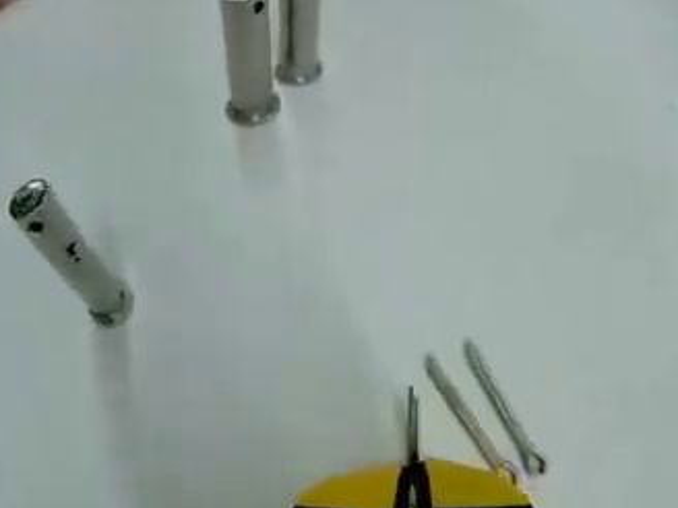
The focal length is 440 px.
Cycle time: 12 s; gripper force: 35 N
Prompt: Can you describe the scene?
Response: Three silvery cylindrical pins with flanged ends stand on a plain white surface, two of them near the top edge. Two thin metal pins lie at the lower right. A yellow and black part with a narrow metal tip shows at the bottom edge.

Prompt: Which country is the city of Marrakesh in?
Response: Marrakesh is in Morocco.

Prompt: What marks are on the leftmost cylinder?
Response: It has dark spots on its side, near its upper end.

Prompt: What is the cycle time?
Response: The cycle time is 12 s.

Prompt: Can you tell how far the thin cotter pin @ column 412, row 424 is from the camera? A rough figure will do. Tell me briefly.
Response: I'd say 5 inches.

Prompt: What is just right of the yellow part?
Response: The looped ends of two thin metal pins lie by the right side of the yellow part.

